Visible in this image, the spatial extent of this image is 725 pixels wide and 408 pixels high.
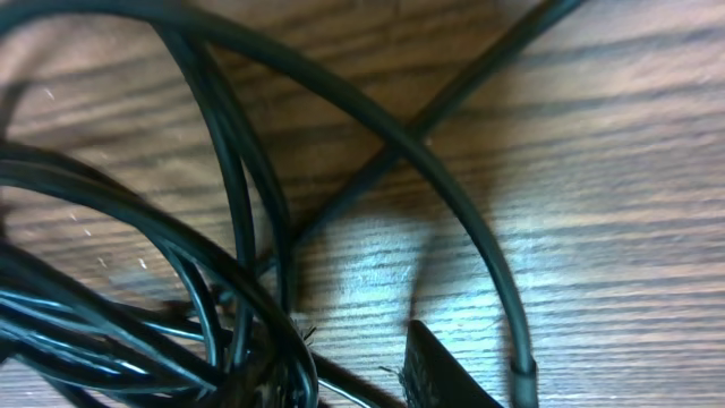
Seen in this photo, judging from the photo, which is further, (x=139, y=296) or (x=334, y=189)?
(x=139, y=296)

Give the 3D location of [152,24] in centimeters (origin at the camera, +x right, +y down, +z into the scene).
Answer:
(-4.2, -3.6, 7.3)

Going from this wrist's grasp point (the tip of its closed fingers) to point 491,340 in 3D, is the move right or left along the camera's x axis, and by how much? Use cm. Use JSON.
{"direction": "right", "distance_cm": 3.7}

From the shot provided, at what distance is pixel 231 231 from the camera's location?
0.095 m

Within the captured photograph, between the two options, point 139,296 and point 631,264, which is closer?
point 631,264

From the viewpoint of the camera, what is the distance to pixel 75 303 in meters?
0.101

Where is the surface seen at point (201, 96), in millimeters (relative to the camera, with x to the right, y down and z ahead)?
(-34, -22, 78)

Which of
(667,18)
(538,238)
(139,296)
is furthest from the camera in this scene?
(139,296)

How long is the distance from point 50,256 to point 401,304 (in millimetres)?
103

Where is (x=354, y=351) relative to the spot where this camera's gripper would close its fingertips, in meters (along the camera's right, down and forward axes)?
(-0.001, 0.010, 0.015)

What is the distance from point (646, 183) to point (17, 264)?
0.525 ft

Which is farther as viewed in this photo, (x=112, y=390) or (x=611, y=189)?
(x=112, y=390)

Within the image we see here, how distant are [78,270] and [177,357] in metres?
0.040

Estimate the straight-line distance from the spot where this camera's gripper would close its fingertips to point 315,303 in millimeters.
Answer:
16

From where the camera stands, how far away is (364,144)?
80 millimetres

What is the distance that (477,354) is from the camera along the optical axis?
4.10 inches

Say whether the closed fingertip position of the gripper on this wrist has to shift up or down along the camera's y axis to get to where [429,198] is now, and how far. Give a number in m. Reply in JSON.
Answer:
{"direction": "up", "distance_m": 0.036}

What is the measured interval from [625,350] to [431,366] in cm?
6.6

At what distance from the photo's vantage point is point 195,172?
88 millimetres

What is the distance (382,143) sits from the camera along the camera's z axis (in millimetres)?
80

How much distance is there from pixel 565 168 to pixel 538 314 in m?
0.041

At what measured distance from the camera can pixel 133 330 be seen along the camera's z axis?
0.102 m

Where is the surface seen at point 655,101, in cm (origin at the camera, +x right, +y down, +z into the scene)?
(5.7, -1.9, 7.0)

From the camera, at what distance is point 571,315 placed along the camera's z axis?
94 mm

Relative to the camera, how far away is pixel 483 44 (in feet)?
0.225

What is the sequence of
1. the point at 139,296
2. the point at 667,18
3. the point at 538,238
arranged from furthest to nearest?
the point at 139,296 > the point at 538,238 > the point at 667,18

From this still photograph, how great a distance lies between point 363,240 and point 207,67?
0.170ft
